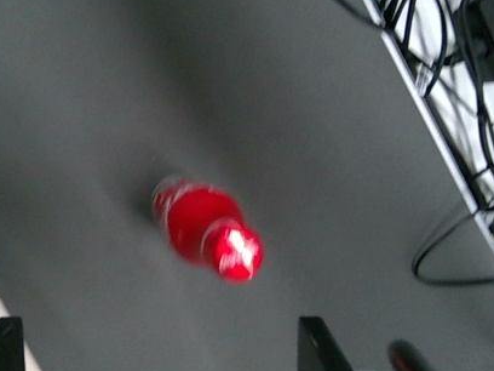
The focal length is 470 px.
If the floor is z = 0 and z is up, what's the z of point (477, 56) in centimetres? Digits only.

1.6

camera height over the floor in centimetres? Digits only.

38.6

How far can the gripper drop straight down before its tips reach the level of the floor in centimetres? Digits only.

23.4

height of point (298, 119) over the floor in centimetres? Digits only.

0.0

